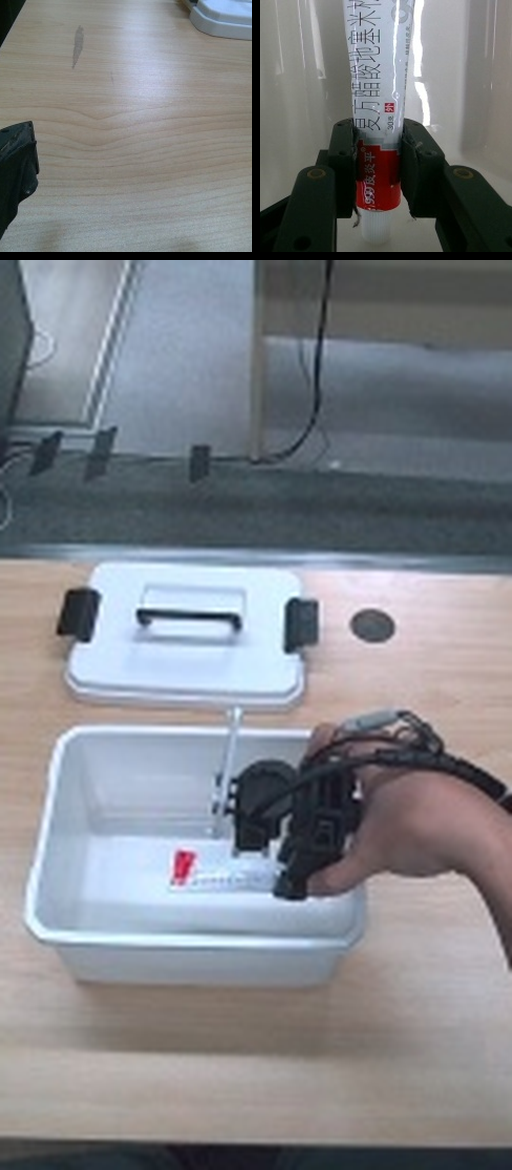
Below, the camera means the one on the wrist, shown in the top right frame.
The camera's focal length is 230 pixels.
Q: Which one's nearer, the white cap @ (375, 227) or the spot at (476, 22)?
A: the white cap @ (375, 227)
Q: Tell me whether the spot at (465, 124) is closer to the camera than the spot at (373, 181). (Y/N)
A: N
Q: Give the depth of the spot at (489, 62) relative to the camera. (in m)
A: 0.189 m
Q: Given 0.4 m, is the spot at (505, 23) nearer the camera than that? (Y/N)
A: Y
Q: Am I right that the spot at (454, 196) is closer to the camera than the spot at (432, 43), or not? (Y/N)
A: Y
